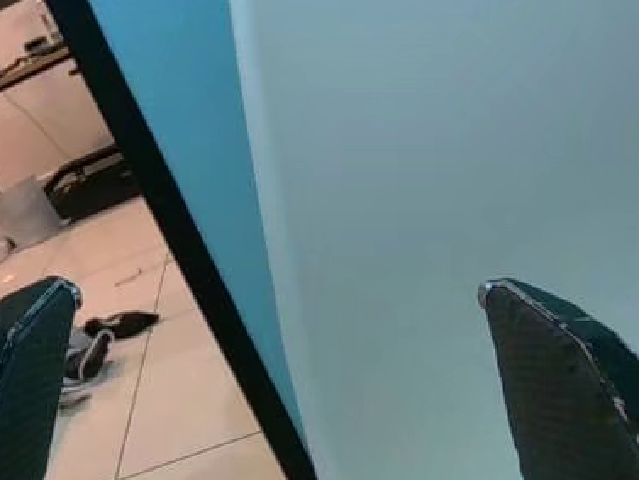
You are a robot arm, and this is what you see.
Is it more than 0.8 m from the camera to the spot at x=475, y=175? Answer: no
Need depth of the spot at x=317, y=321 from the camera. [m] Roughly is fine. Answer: 0.37 m
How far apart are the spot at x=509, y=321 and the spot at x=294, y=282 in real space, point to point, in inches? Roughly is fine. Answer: 10 in
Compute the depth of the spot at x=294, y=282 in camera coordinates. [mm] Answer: 364 mm
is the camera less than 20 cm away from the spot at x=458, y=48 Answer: no
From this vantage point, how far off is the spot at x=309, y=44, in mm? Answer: 363 mm
